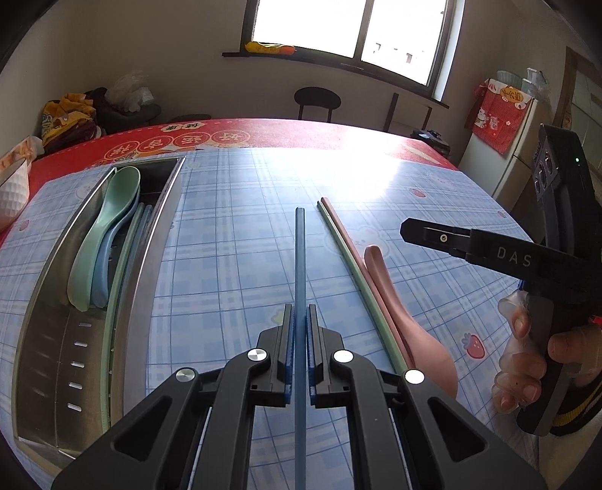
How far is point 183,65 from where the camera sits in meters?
0.77

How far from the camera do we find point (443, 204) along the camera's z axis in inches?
12.60

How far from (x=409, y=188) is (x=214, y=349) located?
1.119ft

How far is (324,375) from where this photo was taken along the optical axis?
0.239 feet

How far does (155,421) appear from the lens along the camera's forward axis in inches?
1.76

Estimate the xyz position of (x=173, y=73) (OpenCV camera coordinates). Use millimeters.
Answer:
(-613, -838, 775)

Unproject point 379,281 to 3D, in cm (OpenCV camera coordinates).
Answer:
(6.1, 2.8, 17.2)

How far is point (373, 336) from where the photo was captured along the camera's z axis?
5.75 inches

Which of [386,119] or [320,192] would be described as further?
[386,119]

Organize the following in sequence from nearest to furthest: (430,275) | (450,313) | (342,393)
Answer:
1. (342,393)
2. (450,313)
3. (430,275)

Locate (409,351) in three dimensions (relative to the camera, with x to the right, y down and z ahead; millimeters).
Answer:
(72, 70, 131)

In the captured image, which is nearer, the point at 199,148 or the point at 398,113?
the point at 199,148

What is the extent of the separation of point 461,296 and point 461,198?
10.69 inches

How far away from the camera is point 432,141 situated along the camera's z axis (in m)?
1.07

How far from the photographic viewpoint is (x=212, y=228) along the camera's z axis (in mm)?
197

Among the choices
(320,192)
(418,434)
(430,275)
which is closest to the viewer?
(418,434)

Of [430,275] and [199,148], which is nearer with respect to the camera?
[430,275]

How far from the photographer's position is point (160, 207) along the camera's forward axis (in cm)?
14.8

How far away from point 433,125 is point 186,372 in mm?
1909

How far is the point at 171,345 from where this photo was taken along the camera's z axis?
11.7 centimetres

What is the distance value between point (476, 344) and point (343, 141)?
1.402 feet

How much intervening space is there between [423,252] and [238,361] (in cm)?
21.5

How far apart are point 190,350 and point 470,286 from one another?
259mm
